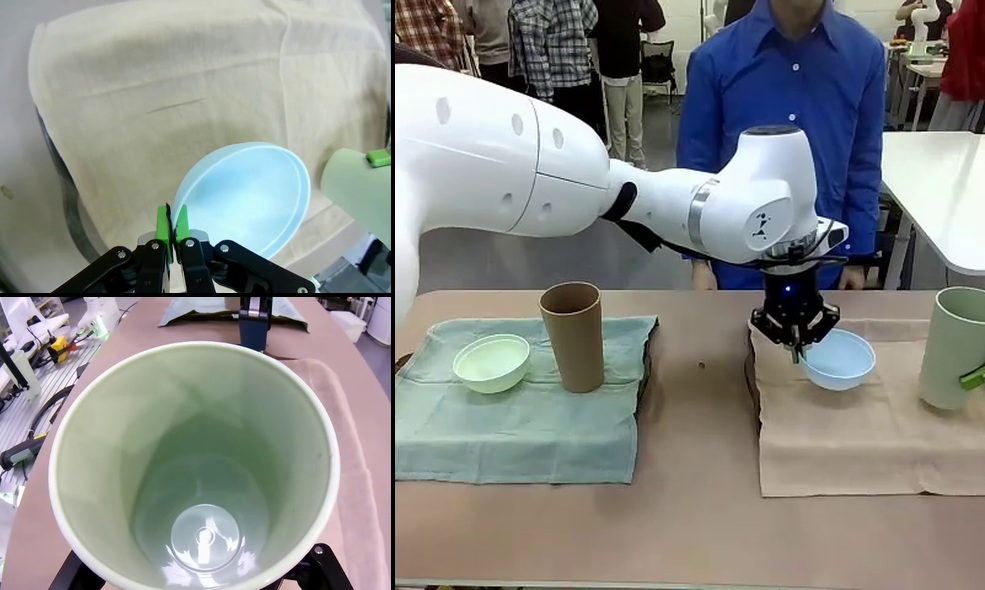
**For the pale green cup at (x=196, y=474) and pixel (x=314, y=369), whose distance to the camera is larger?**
pixel (x=314, y=369)

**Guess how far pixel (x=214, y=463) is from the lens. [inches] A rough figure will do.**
approx. 6 in

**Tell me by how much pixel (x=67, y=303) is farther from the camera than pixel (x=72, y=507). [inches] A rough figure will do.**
approx. 141 in

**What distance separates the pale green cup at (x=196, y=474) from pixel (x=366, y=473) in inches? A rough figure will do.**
approx. 8 in

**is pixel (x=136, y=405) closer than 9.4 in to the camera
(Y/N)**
Y

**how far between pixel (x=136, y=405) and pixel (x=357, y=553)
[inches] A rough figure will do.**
approx. 9 in

